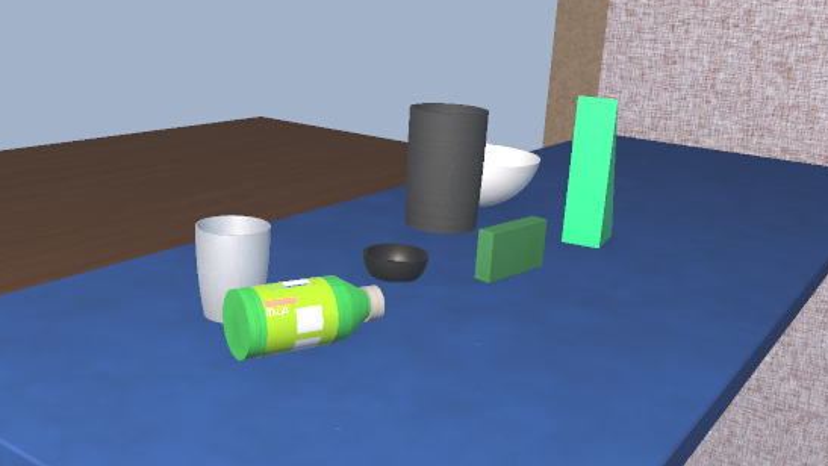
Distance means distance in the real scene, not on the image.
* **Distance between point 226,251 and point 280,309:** 0.09 m
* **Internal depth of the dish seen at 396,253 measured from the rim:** 0.02 m
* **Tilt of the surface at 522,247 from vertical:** 0 degrees
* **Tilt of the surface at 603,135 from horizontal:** 90 degrees
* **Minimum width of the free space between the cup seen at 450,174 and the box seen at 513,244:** 0.12 m
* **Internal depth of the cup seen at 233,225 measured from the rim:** 0.08 m
